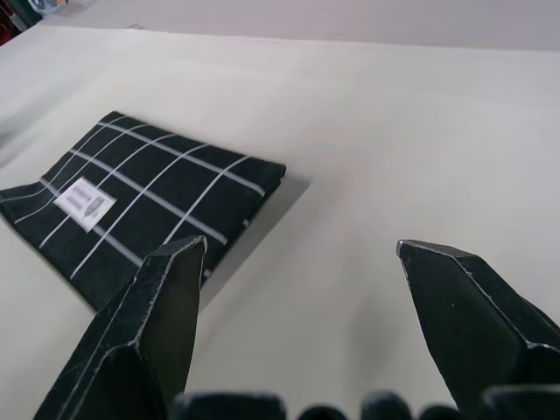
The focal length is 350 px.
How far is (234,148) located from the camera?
0.260 meters

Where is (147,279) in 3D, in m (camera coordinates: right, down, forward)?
(-0.026, 0.014, 0.069)

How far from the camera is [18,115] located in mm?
422

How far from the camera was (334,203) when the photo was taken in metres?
0.205

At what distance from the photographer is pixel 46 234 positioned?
0.247m

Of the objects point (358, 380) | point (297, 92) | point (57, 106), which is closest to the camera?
point (358, 380)

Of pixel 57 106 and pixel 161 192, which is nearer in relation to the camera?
pixel 161 192

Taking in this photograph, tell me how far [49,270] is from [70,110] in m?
0.225

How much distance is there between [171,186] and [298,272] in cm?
10.7

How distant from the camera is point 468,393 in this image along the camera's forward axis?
0.225 feet

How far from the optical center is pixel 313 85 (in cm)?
28.2

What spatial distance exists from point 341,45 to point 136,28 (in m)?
0.336

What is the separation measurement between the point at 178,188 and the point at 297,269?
98mm

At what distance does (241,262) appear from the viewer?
0.649 feet

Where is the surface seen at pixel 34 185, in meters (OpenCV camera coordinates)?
(-0.208, -0.021, 0.294)

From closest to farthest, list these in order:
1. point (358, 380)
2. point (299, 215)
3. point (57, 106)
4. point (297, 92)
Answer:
point (358, 380), point (299, 215), point (297, 92), point (57, 106)

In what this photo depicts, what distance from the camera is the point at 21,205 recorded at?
0.281 metres

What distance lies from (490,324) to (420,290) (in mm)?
27

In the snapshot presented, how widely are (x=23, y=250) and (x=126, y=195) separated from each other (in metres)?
0.098

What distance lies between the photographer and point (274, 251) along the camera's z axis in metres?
0.196

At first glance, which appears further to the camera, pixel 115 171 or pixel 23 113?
pixel 23 113

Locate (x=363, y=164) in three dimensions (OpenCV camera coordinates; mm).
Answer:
(55, -28, 216)
